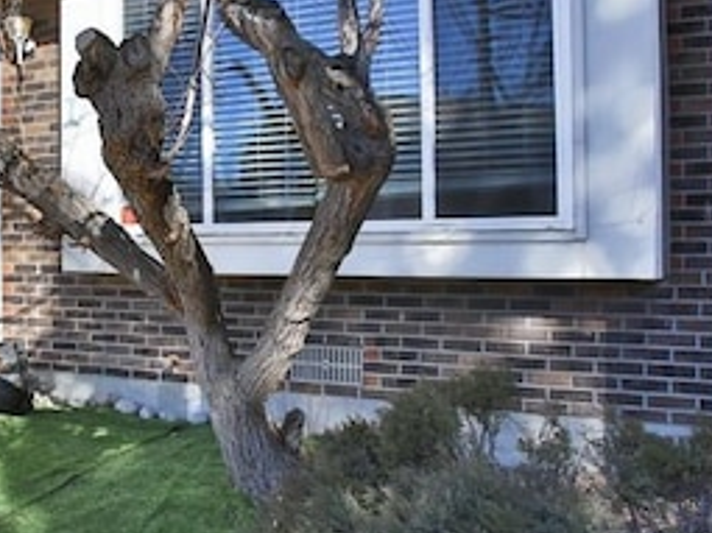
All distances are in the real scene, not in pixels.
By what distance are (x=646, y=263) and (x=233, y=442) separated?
2031mm

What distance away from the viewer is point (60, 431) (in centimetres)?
510

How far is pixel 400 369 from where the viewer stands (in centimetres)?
496

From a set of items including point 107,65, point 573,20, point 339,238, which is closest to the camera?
point 107,65

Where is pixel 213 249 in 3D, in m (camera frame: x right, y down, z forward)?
(-0.81, -0.09, 5.01)

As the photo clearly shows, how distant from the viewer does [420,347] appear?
4918 millimetres

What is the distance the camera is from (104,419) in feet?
17.6

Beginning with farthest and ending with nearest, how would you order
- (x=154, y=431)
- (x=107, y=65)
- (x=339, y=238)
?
(x=154, y=431)
(x=339, y=238)
(x=107, y=65)

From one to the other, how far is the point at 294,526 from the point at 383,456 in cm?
54

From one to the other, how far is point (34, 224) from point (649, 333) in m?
3.67

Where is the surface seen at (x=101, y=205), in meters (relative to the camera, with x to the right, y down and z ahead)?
(-1.55, -0.37, 5.28)

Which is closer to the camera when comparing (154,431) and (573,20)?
(573,20)

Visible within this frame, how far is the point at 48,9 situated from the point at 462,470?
4361mm

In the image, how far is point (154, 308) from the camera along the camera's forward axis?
5521 mm

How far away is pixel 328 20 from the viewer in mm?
4846

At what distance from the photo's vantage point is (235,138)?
16.5ft

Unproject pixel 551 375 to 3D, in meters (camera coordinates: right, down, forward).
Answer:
(0.91, 0.52, 4.70)

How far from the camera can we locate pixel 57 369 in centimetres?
575

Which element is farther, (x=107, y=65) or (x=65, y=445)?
(x=65, y=445)

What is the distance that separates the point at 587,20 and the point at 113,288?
312 cm

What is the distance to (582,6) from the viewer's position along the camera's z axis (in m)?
4.36

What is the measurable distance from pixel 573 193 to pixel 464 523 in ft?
6.79

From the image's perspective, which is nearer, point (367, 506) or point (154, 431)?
point (367, 506)
